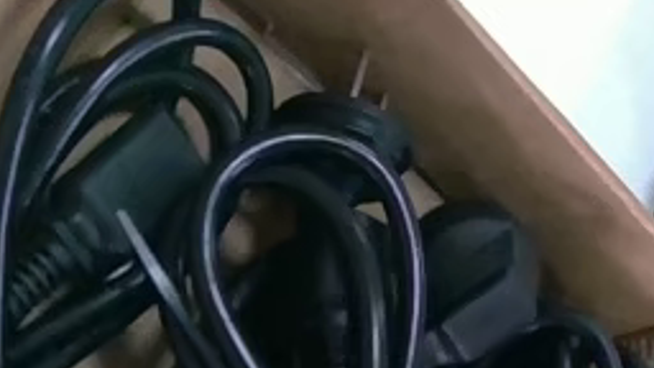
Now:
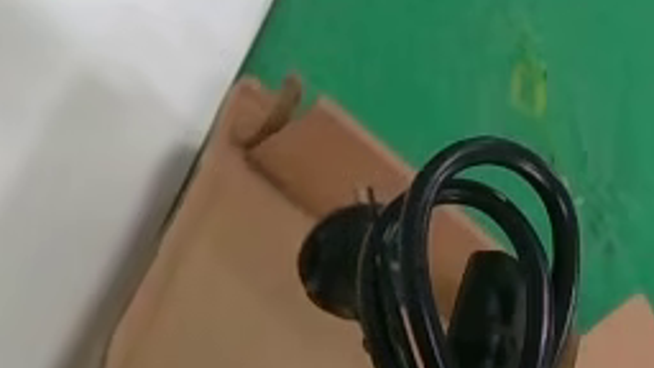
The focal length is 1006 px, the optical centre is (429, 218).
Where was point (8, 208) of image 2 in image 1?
out of view
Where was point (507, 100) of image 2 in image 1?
out of view
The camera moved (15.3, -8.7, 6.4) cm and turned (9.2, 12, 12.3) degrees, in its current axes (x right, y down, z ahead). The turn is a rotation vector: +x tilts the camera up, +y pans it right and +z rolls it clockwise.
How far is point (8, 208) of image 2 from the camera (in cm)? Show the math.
Same point in image 1: out of view, so can't triangulate
Depth ≈ 36.5 cm
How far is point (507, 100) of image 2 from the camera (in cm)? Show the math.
Same point in image 1: out of view, so can't triangulate
Depth ≈ 61.8 cm
